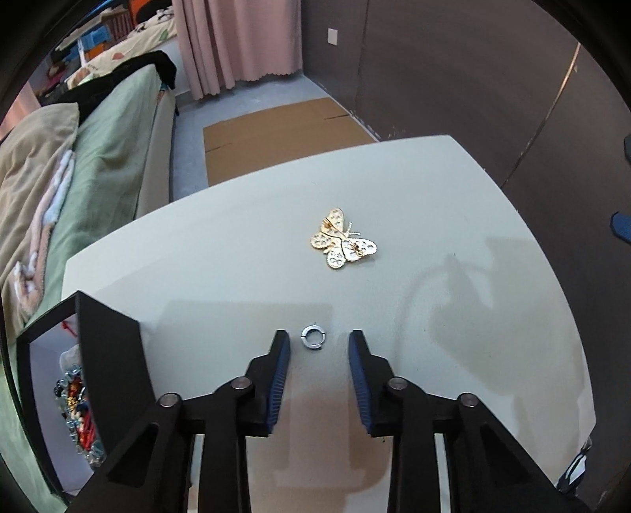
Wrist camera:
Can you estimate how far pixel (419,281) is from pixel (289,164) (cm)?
13.5 cm.

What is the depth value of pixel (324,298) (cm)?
14.1 cm.

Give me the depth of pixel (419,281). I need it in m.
0.145 m.

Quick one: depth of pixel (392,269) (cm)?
14.8 cm.

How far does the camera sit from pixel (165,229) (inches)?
6.3 in.

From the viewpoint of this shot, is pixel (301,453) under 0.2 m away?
Yes.

